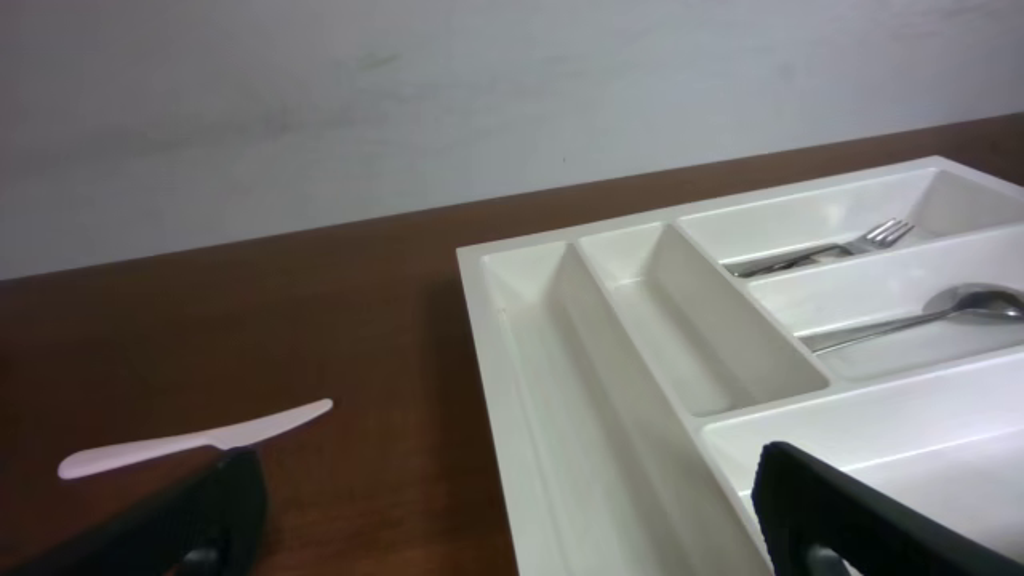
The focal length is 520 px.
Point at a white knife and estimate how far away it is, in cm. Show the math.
Pixel: (93, 461)
Opposite edges: (57, 470), (318, 415)
Size in the image = √((318 − 57)² + (470 − 415)²) = 267 px
True size ≈ 16.9 cm
Distance = focal length × true size / size in the image = 520 × 16.9 / 267 = 32.9 cm
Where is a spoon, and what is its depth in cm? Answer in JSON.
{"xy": [986, 301], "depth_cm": 34.9}
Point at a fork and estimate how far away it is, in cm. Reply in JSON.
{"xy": [893, 229], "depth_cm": 45.4}
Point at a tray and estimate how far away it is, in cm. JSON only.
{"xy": [652, 373], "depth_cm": 27.7}
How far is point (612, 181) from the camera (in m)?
0.623
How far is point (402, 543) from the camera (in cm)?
26.8
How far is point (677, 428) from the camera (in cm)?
25.2
